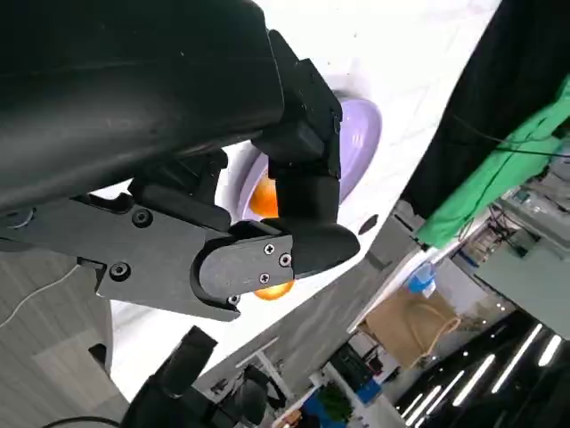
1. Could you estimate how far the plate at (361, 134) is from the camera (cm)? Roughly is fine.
40
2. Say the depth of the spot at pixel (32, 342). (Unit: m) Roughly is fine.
1.30
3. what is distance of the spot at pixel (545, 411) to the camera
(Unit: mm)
3269
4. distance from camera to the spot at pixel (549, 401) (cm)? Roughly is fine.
331
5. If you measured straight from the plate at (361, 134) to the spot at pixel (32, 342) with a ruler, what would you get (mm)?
1490
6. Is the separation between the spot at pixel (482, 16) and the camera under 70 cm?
Yes.
